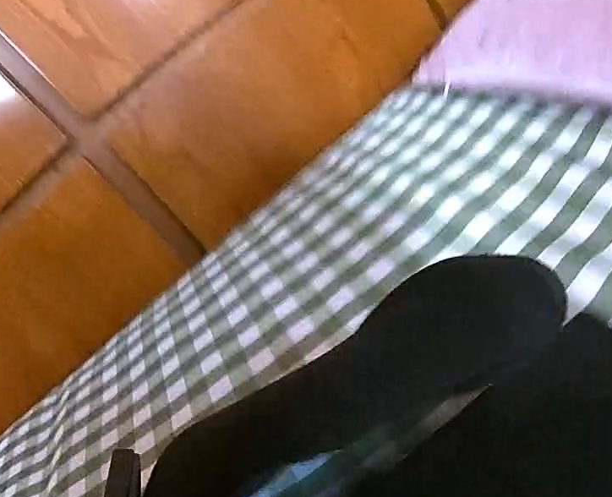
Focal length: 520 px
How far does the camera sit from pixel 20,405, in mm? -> 474
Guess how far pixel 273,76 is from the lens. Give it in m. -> 0.504
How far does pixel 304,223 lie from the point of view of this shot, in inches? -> 14.6
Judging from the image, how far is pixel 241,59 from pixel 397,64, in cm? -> 18.0
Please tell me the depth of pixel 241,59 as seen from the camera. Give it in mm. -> 487
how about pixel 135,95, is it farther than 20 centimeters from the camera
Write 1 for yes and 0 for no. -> 1
